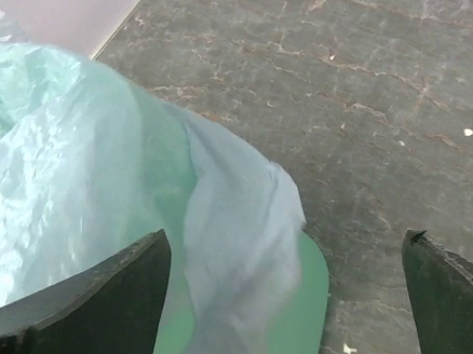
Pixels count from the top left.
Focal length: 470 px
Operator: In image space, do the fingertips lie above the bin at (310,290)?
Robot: yes
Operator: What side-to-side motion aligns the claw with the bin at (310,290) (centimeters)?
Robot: 1.8 cm to the right
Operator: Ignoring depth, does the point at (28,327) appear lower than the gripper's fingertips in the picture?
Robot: yes
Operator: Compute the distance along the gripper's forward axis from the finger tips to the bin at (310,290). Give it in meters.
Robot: approx. 0.091 m
